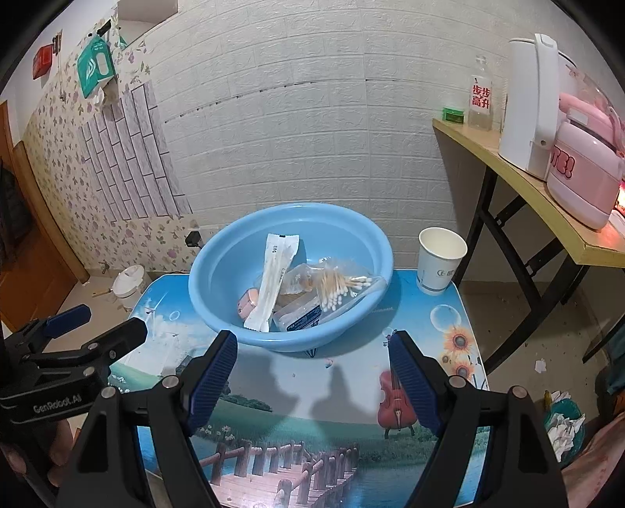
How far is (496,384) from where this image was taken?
0.643 m

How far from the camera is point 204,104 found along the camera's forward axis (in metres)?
0.577

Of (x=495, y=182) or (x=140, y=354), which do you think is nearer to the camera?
(x=140, y=354)

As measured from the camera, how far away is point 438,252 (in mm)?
332

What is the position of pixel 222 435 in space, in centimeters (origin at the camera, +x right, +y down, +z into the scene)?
(-10.5, 19.2, 21.2)

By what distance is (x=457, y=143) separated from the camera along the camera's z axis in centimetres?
56.1

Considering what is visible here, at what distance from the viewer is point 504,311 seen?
2.827ft

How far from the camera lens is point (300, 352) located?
0.962 feet

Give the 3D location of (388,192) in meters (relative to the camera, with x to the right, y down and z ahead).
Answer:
(0.246, -0.248, 0.727)

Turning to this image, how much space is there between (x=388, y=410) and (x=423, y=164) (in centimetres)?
68.4

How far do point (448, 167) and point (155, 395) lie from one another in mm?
825

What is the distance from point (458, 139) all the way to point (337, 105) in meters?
0.349

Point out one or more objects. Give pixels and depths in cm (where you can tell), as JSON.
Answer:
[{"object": "yellow side table", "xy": [520, 187]}, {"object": "flat sachet", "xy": [301, 314], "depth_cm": 27.8}, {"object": "light blue basin", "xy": [219, 250], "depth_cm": 34.0}, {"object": "white paper cup", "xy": [440, 260], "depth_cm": 28.4}, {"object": "long white packet", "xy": [273, 277], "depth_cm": 32.2}, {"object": "pink cooker", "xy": [581, 176]}]

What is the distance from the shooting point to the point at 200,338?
0.320 meters

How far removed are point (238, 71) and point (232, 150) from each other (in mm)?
272

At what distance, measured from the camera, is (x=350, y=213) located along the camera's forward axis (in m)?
0.350

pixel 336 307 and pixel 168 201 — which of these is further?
pixel 168 201

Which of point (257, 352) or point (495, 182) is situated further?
point (495, 182)
